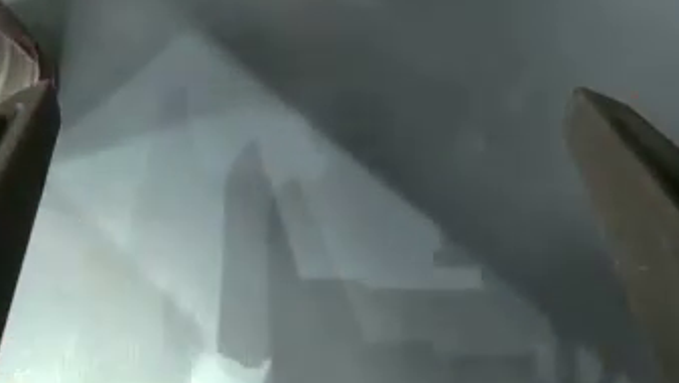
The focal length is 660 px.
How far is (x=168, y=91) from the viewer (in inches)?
9.07

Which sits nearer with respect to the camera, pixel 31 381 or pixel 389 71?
pixel 31 381

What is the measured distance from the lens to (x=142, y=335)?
0.208m

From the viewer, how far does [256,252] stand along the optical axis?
0.216 m

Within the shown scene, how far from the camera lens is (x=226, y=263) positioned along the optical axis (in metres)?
0.215

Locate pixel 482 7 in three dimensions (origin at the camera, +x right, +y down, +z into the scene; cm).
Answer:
(5.2, -6.8, 24.2)

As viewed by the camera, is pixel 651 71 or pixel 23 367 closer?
pixel 23 367

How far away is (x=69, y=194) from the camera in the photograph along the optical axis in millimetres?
219

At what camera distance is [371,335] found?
0.211m

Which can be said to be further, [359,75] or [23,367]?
[359,75]

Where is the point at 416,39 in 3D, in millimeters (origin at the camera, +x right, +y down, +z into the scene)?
(27, -55, 238)

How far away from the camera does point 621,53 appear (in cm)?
23.9

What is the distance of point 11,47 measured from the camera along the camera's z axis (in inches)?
7.72

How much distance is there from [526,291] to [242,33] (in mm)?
131

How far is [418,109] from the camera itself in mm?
231

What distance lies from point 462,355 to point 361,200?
2.22 inches

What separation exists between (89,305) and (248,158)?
7.1cm

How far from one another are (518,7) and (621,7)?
0.036 metres

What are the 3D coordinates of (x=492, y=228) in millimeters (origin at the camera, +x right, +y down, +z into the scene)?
(49, 11, 221)

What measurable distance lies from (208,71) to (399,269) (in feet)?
0.315
